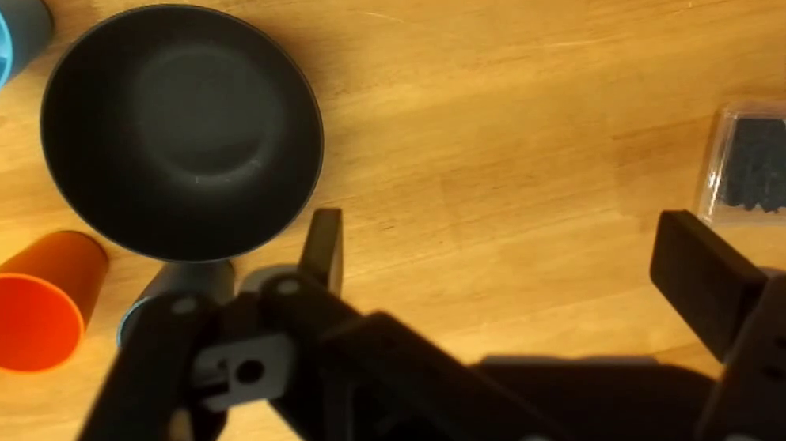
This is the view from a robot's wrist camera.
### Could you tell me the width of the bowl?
170 millimetres

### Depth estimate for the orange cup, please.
434 millimetres

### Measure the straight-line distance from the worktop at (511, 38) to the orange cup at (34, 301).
406 millimetres

